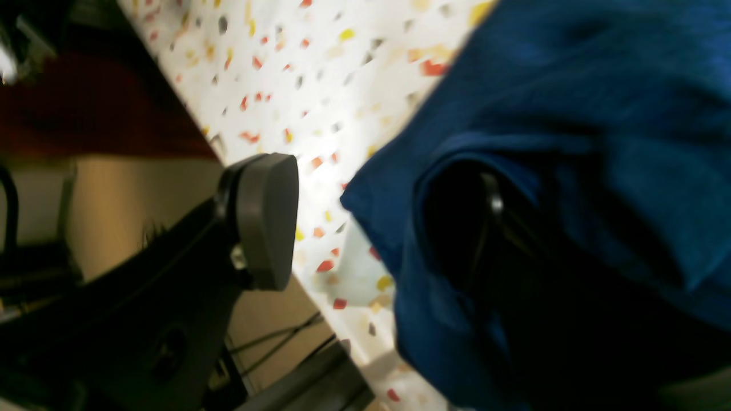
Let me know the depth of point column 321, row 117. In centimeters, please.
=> 21.4 centimeters
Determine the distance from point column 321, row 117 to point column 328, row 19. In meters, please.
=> 0.062 meters
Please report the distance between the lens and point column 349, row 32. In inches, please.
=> 7.6 inches
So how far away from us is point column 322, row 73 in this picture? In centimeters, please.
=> 21.0 centimeters
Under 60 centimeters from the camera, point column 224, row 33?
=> yes
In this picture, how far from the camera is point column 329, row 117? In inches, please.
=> 8.3 inches
